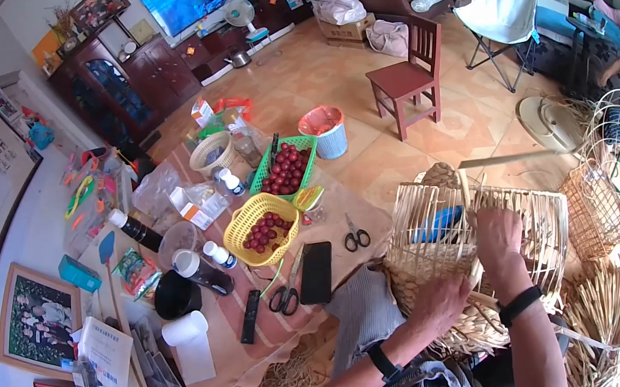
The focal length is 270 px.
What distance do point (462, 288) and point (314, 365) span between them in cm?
74.3

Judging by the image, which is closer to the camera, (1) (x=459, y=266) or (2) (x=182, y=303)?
(1) (x=459, y=266)

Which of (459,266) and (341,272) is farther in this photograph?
(341,272)

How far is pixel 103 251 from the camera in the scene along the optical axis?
2.777 feet

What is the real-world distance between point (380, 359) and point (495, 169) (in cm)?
111.4

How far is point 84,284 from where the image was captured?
0.69 metres

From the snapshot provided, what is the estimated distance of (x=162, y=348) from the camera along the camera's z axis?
0.70 metres

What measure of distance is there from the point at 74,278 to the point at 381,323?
103.8 centimetres

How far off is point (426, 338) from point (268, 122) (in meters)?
1.77

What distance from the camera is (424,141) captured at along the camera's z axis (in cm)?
130.5

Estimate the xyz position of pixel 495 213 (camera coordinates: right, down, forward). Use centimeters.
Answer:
(30.8, 2.9, 35.7)

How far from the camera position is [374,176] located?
1.27 meters

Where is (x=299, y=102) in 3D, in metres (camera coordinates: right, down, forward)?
(-0.068, -0.667, 1.864)

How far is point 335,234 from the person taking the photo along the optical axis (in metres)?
0.68

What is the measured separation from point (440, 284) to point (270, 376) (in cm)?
84.2

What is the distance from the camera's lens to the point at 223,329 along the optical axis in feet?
2.04

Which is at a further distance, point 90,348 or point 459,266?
point 90,348

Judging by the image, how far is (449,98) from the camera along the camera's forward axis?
1.28 m

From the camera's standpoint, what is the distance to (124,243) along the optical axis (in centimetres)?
91.2

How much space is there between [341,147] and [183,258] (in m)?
1.04

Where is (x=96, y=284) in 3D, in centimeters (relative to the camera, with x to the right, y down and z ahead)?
(-81.8, 35.0, 72.9)
